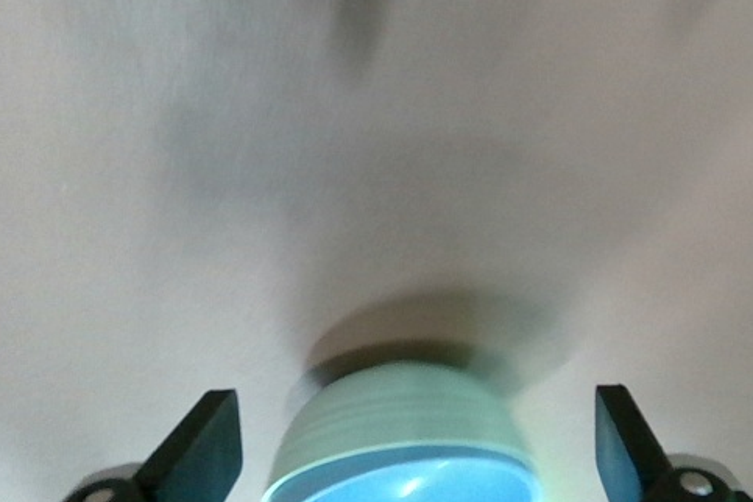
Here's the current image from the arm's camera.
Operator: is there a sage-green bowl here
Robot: yes
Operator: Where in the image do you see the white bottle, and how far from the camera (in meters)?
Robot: I can't answer that: there isn't a white bottle in the photo.
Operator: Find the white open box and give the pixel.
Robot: This photo doesn't show any white open box.
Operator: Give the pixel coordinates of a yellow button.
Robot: I can't answer that: there isn't a yellow button in the photo.
